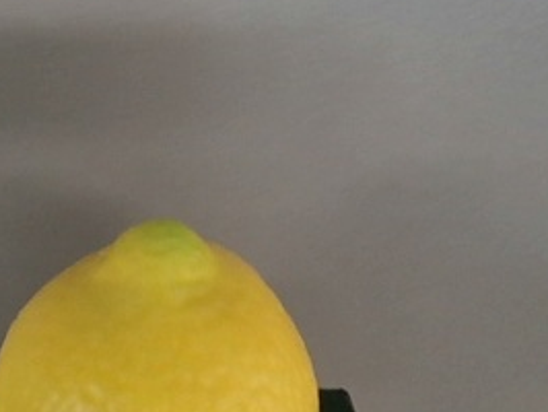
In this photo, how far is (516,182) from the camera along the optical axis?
231mm

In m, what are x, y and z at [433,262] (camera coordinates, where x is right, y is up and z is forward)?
(0.046, -0.016, 0.237)

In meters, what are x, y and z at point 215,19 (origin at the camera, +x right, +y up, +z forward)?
(-0.016, 0.051, 0.213)

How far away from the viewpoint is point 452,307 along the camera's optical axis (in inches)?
9.49

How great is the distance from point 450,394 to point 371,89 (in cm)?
9.6

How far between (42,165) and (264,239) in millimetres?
67

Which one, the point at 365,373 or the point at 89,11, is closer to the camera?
the point at 89,11

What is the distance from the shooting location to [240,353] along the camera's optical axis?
0.13 metres

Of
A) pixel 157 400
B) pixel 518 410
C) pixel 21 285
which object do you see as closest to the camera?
pixel 157 400

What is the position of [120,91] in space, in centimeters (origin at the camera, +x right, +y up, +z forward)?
(-4.3, 3.2, 21.7)

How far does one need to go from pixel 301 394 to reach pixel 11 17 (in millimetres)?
133

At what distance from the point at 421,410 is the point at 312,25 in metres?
0.12

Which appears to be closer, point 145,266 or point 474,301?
point 145,266

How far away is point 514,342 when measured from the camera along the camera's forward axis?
24.5 cm

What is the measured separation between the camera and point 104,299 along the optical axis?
0.14m

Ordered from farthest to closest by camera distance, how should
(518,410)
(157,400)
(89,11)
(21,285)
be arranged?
(518,410) → (21,285) → (89,11) → (157,400)

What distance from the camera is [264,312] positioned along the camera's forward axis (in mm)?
144

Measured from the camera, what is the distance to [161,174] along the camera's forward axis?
0.736ft

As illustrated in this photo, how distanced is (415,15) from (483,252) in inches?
2.81

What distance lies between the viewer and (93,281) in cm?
14.0

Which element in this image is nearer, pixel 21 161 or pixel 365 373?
pixel 21 161

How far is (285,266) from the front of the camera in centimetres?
23.4

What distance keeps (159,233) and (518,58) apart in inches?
4.85
